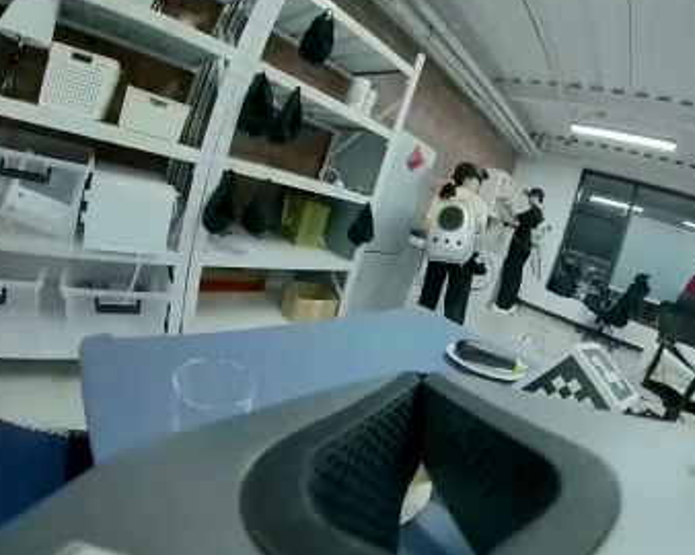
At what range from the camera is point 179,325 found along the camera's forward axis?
1.368 meters

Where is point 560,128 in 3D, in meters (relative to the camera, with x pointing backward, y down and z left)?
(-3.456, -2.133, -3.033)

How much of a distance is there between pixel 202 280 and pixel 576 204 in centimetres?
503.3

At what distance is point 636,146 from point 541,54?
243.1cm

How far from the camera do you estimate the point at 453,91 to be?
111.03 inches

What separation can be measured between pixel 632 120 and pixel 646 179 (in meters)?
1.409

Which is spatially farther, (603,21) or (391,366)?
(603,21)

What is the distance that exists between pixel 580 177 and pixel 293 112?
4.715m

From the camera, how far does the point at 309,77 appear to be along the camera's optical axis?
6.007ft

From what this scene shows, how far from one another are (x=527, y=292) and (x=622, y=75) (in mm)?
3521

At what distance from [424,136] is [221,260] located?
2360 millimetres

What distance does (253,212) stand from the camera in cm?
133.5

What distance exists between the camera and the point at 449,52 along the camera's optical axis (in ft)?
7.043

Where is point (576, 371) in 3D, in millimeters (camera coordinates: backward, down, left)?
(-188, 76, -163)

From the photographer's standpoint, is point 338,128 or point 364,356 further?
point 338,128

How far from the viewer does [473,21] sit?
2.008 m

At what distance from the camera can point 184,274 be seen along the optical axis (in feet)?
4.196

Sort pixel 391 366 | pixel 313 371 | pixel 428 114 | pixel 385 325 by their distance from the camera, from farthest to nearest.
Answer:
pixel 428 114
pixel 385 325
pixel 391 366
pixel 313 371

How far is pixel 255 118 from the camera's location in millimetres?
1150

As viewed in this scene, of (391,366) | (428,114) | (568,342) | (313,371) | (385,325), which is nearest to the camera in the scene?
(313,371)

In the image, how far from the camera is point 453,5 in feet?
6.210

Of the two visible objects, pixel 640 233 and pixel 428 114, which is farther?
pixel 640 233

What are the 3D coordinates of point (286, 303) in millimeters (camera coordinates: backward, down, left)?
(-1960, 160, 373)
